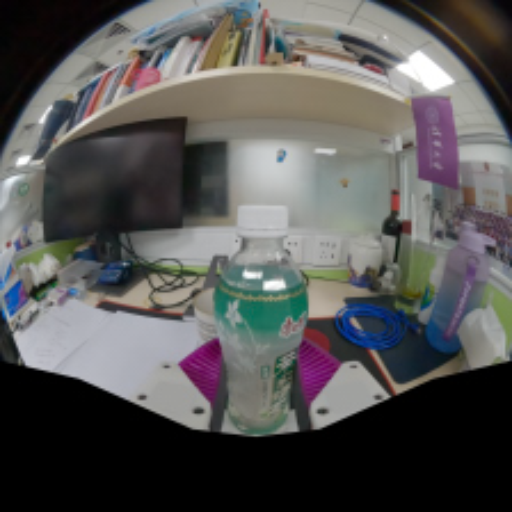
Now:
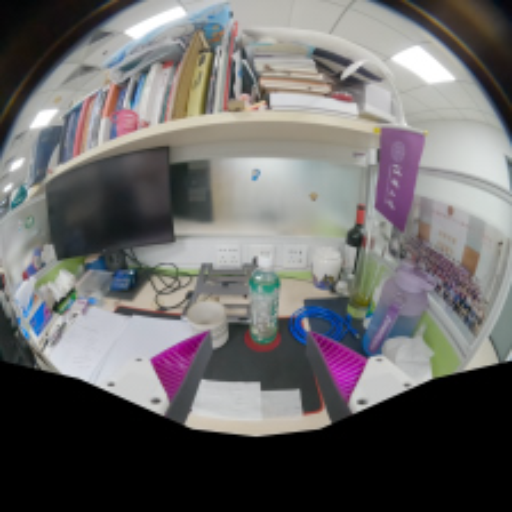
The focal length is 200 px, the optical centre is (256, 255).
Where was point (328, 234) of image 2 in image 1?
[360, 227]
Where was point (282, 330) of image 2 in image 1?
[327, 332]
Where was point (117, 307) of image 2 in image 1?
[101, 302]
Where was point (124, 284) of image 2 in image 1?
[114, 276]
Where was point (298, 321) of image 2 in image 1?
[345, 320]
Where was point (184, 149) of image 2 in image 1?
[202, 125]
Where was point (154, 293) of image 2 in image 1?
[149, 290]
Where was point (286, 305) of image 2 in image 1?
[324, 305]
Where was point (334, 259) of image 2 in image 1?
[376, 248]
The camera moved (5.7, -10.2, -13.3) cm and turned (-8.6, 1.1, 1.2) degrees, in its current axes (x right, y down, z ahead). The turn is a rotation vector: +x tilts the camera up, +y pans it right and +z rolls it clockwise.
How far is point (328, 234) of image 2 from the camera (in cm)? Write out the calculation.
Same point in image 1: (360, 227)
Lens distortion: too large to triangulate
Depth by eye: about 68.0 cm
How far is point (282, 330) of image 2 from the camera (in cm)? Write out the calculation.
Same point in image 1: (327, 332)
Lens distortion: too large to triangulate
Depth by eye: about 47.5 cm
